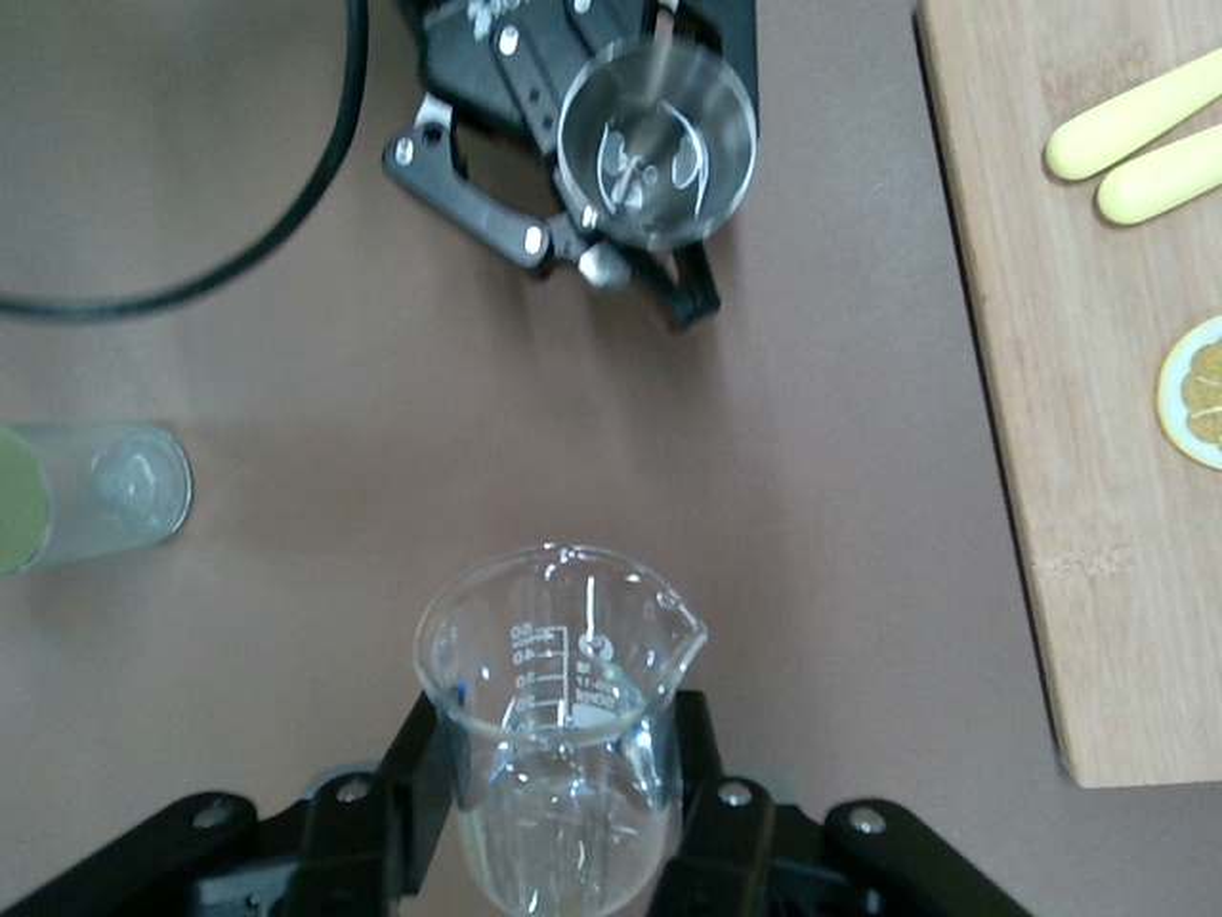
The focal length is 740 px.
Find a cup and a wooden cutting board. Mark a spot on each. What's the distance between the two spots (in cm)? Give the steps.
Cup: at (86, 488), depth ≈ 35.6 cm
Wooden cutting board: at (1083, 300), depth ≈ 28.2 cm
Offset across the image ≈ 44.4 cm
Depth offset = 35.6 − 28.2 = 7.4 cm
Total distance = √(offset across the image² + depth offset²) = √(44.4² + 7.4²) = 45.0 cm
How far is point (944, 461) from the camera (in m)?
0.315
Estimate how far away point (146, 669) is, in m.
0.432
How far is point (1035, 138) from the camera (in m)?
0.281
